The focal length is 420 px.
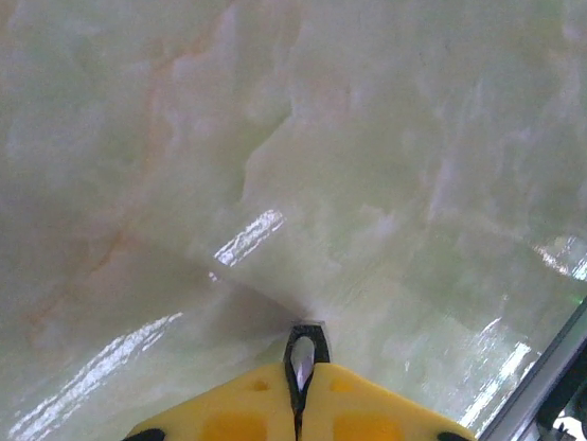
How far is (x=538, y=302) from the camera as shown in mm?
223

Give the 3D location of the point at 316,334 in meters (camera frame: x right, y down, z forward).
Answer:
(0.006, 0.031, 0.114)

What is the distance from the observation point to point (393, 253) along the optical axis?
14.8cm

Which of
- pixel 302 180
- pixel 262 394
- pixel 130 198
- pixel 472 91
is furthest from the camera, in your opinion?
pixel 472 91

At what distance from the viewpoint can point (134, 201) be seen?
95mm

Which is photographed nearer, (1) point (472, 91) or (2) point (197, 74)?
(2) point (197, 74)

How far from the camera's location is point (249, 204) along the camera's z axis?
11.2 centimetres

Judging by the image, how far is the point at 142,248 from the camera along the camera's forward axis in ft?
0.33

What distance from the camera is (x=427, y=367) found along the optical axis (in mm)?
180

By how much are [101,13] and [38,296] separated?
0.198 ft

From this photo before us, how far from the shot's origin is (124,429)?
10.9 centimetres

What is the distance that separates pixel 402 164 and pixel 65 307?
10.6cm

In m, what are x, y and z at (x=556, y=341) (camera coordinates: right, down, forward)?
(0.163, 0.075, 0.253)

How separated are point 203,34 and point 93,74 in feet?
0.08

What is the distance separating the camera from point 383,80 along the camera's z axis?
0.12m

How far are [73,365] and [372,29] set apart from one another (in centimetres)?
11.7

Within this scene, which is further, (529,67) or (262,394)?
(529,67)
